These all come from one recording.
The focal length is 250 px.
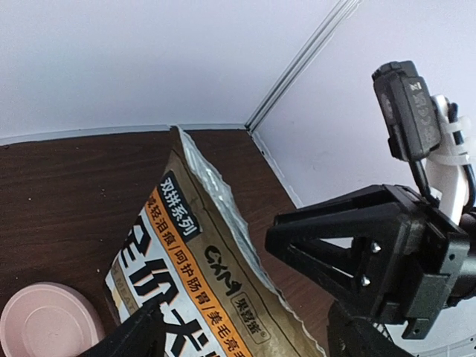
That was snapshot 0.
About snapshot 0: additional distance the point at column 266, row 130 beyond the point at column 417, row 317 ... 70.1 cm.
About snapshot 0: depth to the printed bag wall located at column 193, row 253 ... 17.8 cm.
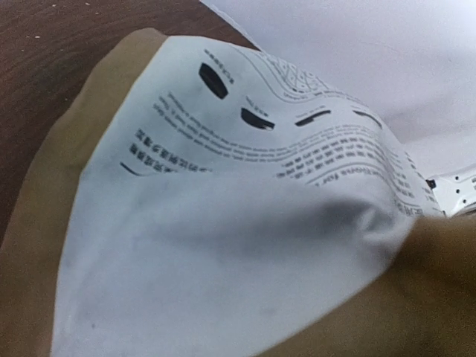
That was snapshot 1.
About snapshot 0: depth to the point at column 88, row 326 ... 24.5 cm.
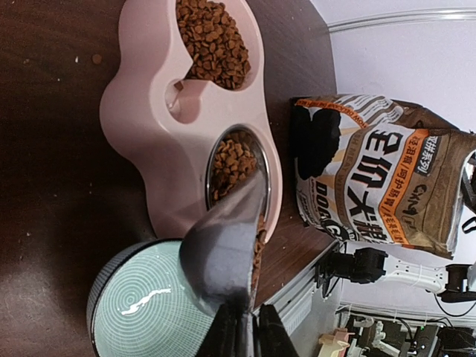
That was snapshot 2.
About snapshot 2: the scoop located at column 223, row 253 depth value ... 9.5 cm.
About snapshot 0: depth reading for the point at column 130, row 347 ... 6.1 cm.
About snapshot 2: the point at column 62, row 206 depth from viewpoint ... 13.9 cm.
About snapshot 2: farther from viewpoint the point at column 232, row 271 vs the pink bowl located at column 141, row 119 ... The pink bowl located at column 141, row 119.
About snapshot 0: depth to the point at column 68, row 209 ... 35.8 cm.
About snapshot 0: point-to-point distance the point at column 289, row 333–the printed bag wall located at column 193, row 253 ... 8.9 cm.
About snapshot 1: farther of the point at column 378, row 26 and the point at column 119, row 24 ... The point at column 378, row 26.
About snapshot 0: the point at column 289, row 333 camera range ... 14.0 cm.
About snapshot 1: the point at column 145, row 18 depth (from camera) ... 33.2 cm.
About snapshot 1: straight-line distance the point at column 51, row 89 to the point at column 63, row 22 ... 13.8 cm.
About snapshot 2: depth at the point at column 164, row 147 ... 16.5 cm.
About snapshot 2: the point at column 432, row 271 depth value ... 48.3 cm.
